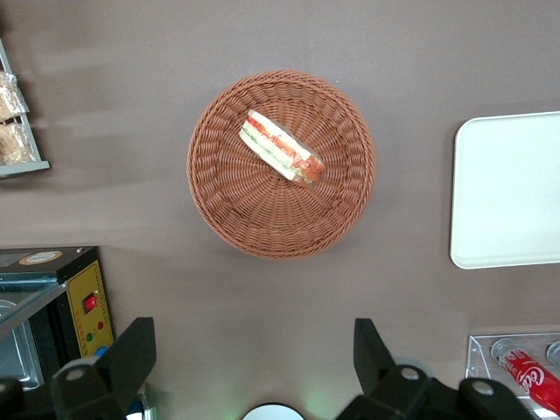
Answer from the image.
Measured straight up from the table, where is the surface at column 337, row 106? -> 5.1 cm
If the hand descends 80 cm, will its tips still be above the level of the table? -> no
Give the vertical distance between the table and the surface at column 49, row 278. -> 12.3 cm
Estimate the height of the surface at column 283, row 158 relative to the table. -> 12.0 cm
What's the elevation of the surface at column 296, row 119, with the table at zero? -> 1.6 cm
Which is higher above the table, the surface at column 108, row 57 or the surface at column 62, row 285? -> the surface at column 62, row 285
